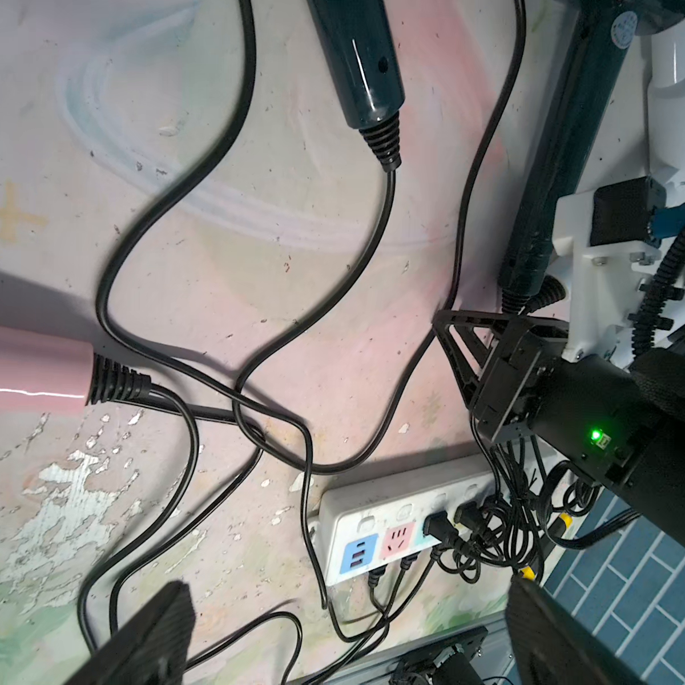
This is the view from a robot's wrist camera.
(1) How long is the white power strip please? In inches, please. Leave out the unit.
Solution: 7.3
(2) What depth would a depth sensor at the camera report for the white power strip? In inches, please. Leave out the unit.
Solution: 12.6
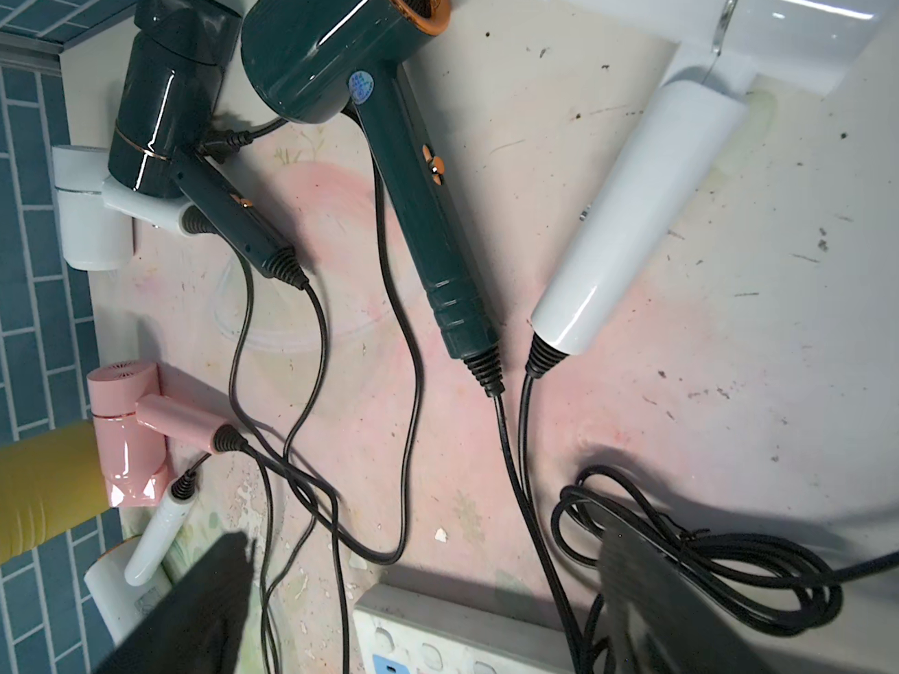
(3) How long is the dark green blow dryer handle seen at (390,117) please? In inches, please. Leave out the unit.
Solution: 6.4
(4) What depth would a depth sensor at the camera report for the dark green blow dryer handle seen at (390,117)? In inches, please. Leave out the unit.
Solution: 10.1
